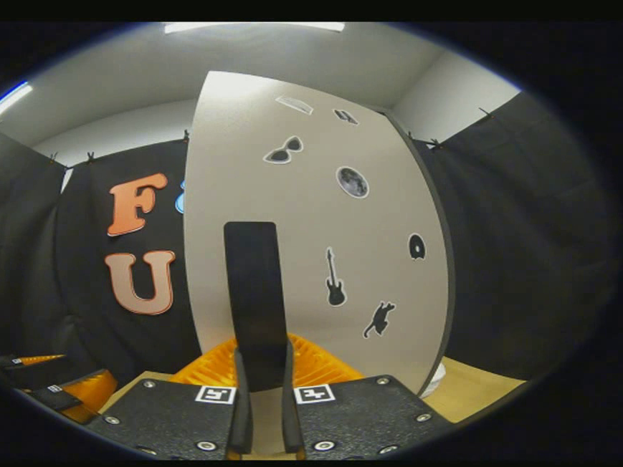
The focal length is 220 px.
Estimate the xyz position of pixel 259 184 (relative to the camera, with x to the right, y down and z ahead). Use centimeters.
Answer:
(-3.8, -4.3, 16.0)

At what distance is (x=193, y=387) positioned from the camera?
5.1cm

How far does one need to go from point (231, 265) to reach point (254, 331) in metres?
0.048

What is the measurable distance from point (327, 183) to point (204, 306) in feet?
0.488

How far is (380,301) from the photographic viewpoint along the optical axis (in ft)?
0.606

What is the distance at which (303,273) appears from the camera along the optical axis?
157 millimetres

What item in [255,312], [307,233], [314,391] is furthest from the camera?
[307,233]

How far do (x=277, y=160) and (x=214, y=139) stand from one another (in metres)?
0.058

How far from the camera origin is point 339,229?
0.181m

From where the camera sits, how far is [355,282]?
177mm

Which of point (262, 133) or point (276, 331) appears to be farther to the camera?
point (262, 133)

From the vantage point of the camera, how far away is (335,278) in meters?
0.169

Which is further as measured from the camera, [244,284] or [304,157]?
[304,157]

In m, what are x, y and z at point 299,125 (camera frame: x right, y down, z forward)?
(-0.005, -0.128, 0.197)

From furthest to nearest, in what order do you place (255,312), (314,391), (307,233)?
(307,233)
(255,312)
(314,391)

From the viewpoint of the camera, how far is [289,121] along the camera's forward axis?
194 millimetres

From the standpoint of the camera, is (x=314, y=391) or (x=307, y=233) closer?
(x=314, y=391)

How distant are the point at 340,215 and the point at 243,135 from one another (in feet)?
0.381

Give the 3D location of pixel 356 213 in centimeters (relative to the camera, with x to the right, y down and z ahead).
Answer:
(4.2, -2.1, 19.4)

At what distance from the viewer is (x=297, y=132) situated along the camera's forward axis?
19.3 centimetres

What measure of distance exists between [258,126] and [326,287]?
173 millimetres

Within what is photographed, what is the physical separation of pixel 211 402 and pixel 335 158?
225 mm

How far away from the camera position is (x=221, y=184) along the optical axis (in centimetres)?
14.7
